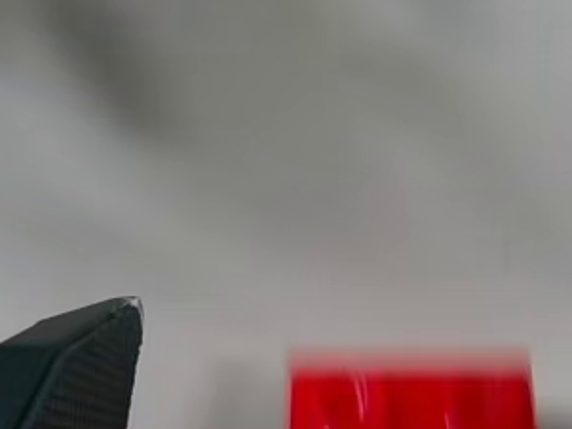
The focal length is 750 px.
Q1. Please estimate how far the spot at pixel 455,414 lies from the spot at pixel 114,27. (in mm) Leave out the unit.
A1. 132

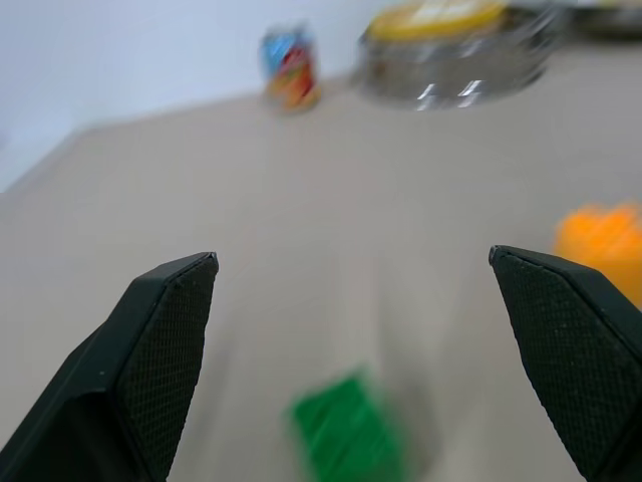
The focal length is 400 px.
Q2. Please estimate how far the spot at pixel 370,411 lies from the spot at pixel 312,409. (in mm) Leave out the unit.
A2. 20

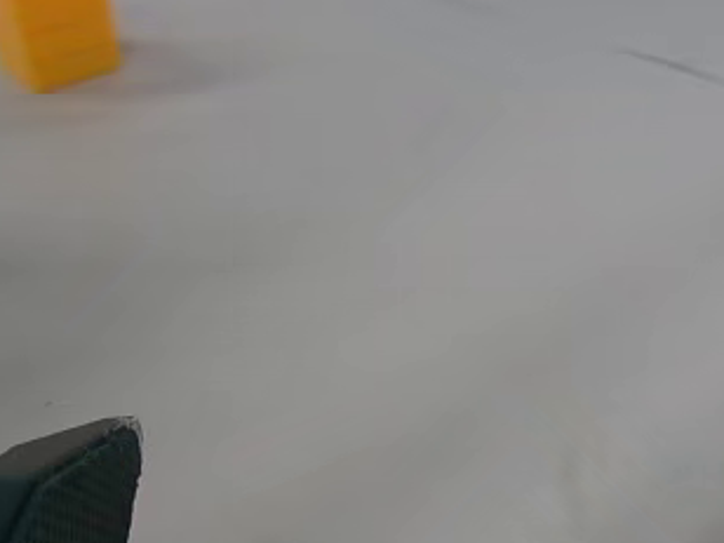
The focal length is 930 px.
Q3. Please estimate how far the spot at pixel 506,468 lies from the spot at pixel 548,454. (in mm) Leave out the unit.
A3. 9

